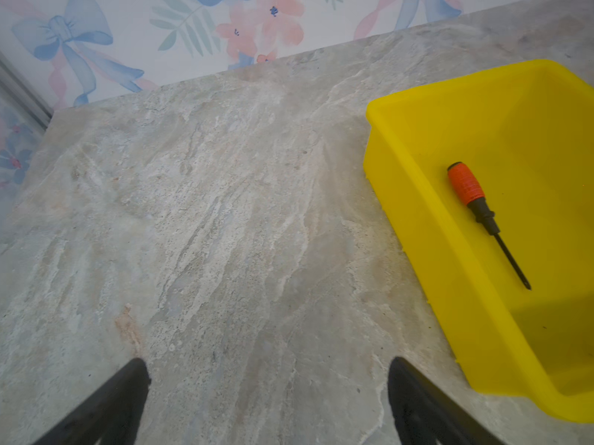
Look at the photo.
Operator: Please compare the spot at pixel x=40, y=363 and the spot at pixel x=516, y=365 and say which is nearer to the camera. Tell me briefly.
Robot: Looks like the spot at pixel x=516, y=365.
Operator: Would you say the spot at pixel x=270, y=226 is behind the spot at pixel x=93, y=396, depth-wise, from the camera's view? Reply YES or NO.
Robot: YES
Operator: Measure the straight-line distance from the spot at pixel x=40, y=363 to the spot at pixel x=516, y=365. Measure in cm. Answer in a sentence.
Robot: That's roughly 36.7cm.
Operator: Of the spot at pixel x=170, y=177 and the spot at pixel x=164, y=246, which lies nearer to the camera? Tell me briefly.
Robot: The spot at pixel x=164, y=246, by the look of it.
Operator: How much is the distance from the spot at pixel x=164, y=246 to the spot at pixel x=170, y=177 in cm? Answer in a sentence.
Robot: The distance is about 9.8cm.
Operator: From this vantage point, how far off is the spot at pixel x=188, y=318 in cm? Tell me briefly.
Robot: 22.7cm or so.
